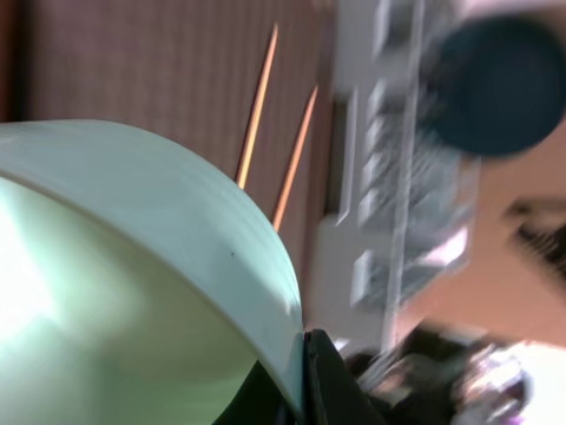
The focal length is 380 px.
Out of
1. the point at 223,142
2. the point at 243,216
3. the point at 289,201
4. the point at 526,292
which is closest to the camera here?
the point at 243,216

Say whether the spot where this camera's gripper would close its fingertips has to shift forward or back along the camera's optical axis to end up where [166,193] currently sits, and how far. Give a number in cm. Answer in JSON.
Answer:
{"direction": "back", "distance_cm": 2.3}

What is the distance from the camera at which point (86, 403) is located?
13.1cm

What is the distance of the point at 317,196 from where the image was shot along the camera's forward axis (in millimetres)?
442

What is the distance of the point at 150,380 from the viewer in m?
0.140

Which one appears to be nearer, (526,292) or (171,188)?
(171,188)

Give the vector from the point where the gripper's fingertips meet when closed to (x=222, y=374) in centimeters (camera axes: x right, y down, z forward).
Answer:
(-2.4, 2.3, 4.1)

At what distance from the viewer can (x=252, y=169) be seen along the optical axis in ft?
1.131

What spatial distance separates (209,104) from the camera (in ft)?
0.960

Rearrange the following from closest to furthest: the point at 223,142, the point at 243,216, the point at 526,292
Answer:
the point at 243,216 < the point at 223,142 < the point at 526,292

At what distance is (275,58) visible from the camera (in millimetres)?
353

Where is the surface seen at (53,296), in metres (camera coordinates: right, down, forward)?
(-0.074, 0.027, 0.124)

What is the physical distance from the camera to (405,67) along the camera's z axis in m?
0.396

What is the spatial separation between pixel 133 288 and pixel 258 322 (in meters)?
0.079

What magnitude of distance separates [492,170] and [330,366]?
99.6cm

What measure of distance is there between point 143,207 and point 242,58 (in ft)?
0.931

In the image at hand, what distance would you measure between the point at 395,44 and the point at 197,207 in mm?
392

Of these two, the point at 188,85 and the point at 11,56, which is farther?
the point at 188,85

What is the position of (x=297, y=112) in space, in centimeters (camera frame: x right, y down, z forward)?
(1.5, -10.2, 39.4)

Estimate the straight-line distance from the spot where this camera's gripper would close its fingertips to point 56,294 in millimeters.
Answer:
81

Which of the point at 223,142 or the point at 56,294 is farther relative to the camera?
the point at 223,142

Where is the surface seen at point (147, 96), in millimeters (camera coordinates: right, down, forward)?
(-86, -75, 248)

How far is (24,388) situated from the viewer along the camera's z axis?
4.80 inches

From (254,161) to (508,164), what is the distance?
2.616ft

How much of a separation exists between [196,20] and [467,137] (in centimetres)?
41.0

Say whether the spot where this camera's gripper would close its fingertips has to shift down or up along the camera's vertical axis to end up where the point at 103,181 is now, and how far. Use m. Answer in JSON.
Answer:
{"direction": "up", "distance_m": 0.039}

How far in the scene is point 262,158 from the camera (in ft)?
1.164
